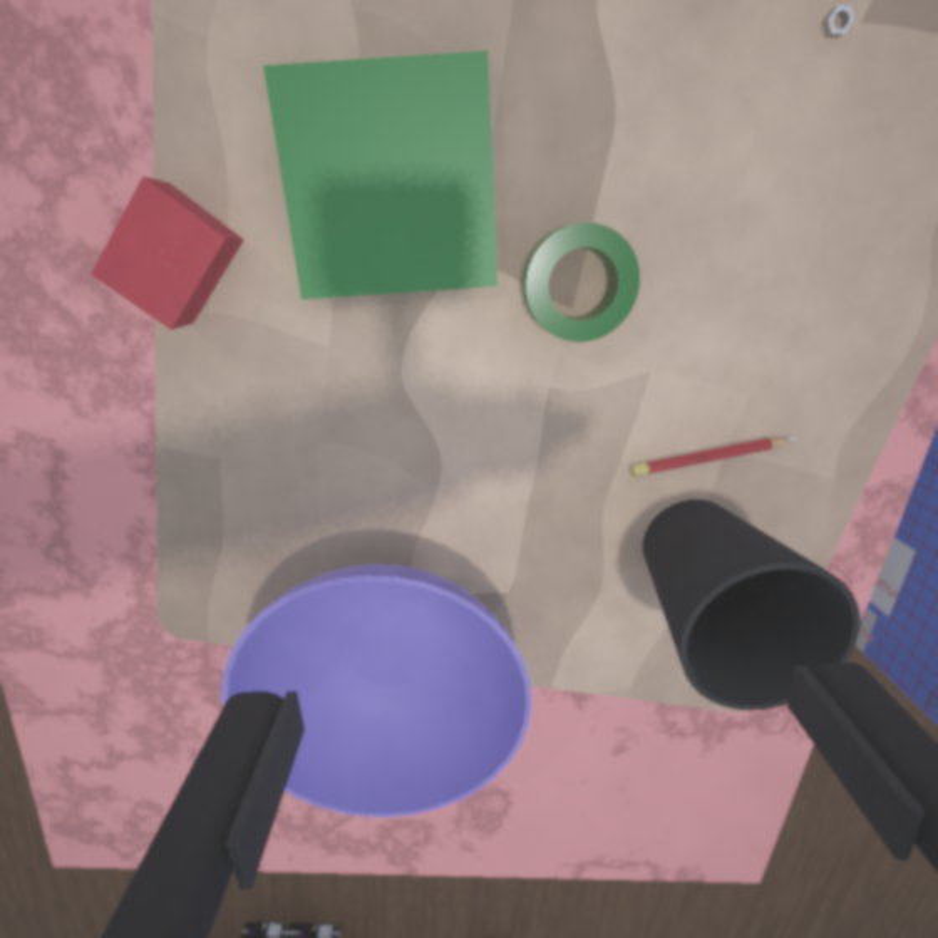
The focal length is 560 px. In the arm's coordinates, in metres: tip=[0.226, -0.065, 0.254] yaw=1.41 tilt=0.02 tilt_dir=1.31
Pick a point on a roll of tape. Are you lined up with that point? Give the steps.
Roll of tape: pixel (615, 290)
Going straight down, the gripper lands at: (484, 403)
Gap right in the image ≈ 0.061 m
Gap up in the image ≈ 0.054 m
Image right, in the arm's axes = (cos(yaw), sin(yaw)) = (cos(1.41), sin(1.41)) = (0.160, 0.987)
Image up, in the arm's axes = (-sin(yaw), cos(yaw)) = (-0.987, 0.160)
Move = gap right × image right + gap up × image up = 0.061 × (0.160, 0.987) + 0.054 × (-0.987, 0.160) = (-0.044, 0.069) m
Goal = tip + move = (0.226, -0.065) + (-0.044, 0.069) = (0.182, 0.004) m
Distance to move = √((-0.044)² + 0.069²) = 0.082 m
Lined up (within 0.02 m)? 0.082 ≥ 0.02, so no
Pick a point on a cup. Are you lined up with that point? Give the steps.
Cup: pixel (749, 613)
Going straight down, the gripper lands at: (484, 403)
Gap right in the image ≈ 0.134 m
Gap up in the image ≈ -0.111 m
Image right, in the arm's axes = (cos(yaw), sin(yaw)) = (cos(1.41), sin(1.41)) = (0.160, 0.987)
Image up, in the arm's axes = (-sin(yaw), cos(yaw)) = (-0.987, 0.160)
Move = gap right × image right + gap up × image up = 0.134 × (0.160, 0.987) + (-0.111) × (-0.987, 0.160) = (0.131, 0.114) m
Goal = tip + move = (0.226, -0.065) + (0.131, 0.114) = (0.357, 0.049) m
Distance to move = √(0.131² + 0.114²) = 0.174 m
Lined up (within 0.02 m)? 0.174 ≥ 0.02, so no
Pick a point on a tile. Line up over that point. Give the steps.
Tile: pixel (387, 173)
Going straight down, the gripper lands at: (484, 403)
Gap right in the image ≈ -0.039 m
Gap up in the image ≈ 0.108 m
Image right, in the arm's axes = (cos(yaw), sin(yaw)) = (cos(1.41), sin(1.41)) = (0.160, 0.987)
Image up, in the arm's axes = (-sin(yaw), cos(yaw)) = (-0.987, 0.160)
Move = gap right × image right + gap up × image up = -0.039 × (0.160, 0.987) + 0.108 × (-0.987, 0.160) = (-0.113, -0.021) m
Goal = tip + move = (0.226, -0.065) + (-0.113, -0.021) = (0.113, -0.086) m
Distance to move = √((-0.113)² + (-0.021)²) = 0.115 m
Lined up already (within 0.02 m)? 0.115 ≥ 0.02, so no
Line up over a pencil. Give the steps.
Pencil: pixel (706, 456)
Going straight down, the gripper lands at: (484, 403)
Gap right in the image ≈ 0.116 m
Gap up in the image ≈ -0.034 m
Image right, in the arm's axes = (cos(yaw), sin(yaw)) = (cos(1.41), sin(1.41)) = (0.160, 0.987)
Image up, in the arm's axes = (-sin(yaw), cos(yaw)) = (-0.987, 0.160)
Move = gap right × image right + gap up × image up = 0.116 × (0.160, 0.987) + (-0.034) × (-0.987, 0.160) = (0.052, 0.109) m
Goal = tip + move = (0.226, -0.065) + (0.052, 0.109) = (0.278, 0.044) m
Distance to move = √(0.052² + 0.109²) = 0.121 m
Lined up already (within 0.02 m)? 0.121 ≥ 0.02, so no
